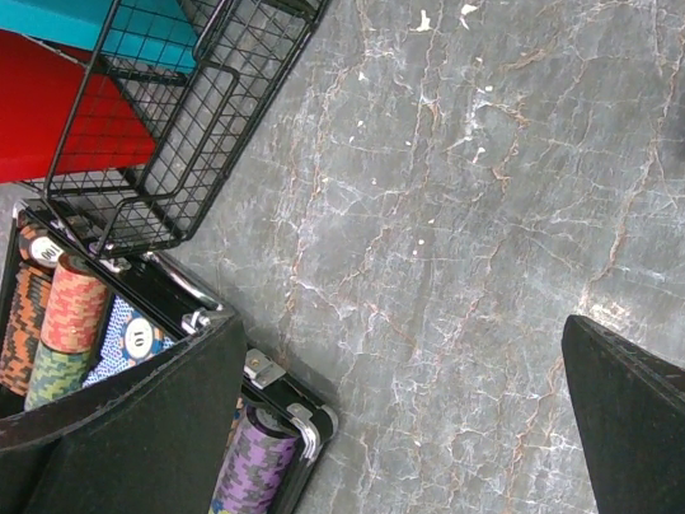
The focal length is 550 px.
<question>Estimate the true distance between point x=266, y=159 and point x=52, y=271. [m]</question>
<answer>I get 0.211 meters.</answer>
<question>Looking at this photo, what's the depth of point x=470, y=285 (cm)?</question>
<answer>29.6 centimeters or so.</answer>
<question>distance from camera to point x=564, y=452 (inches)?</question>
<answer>Roughly 11.0 inches.</answer>
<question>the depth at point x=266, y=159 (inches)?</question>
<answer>Depth: 14.2 inches.</answer>
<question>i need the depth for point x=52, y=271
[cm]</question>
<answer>Point x=52, y=271 sits about 45.3 centimeters away.</answer>
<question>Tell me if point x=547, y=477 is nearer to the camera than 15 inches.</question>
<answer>Yes.</answer>
